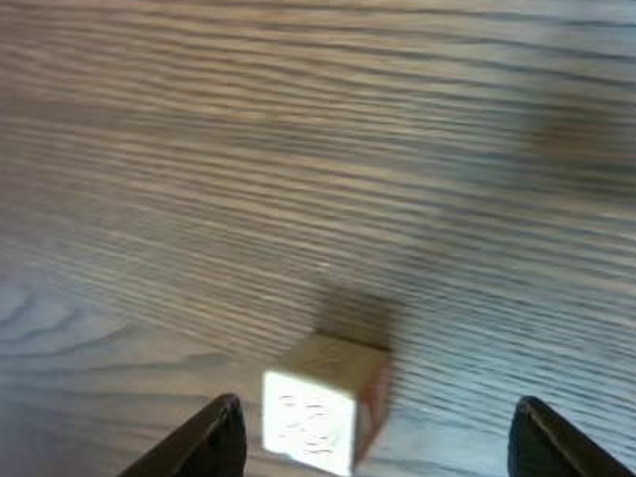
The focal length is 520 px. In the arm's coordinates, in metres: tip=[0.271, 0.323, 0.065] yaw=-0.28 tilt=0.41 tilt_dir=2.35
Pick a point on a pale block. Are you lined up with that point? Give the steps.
Pale block: at (328, 379)
Going straight down, the gripper lands at: (459, 298)
Gap right in the picture: about -0.033 m
Gap up in the picture: about -0.021 m
Picture right, in the arm's axes = (cos(yaw), sin(yaw)) = (cos(-0.28), sin(-0.28)) = (0.961, -0.276)
Picture up, in the arm's axes = (-sin(yaw), cos(yaw)) = (0.276, 0.961)
Move = gap right * picture right + gap up * picture up = -0.033 * (0.961, -0.276) + (-0.021) * (0.276, 0.961) = (-0.038, -0.011) m
Target = tip + move = (0.271, 0.323) + (-0.038, -0.011) = (0.233, 0.312) m
Length of the move = sqrt((-0.038)^2 + (-0.011)^2) = 0.040 m
Lined up (within 0.02 m)? 0.040 >= 0.02, so no
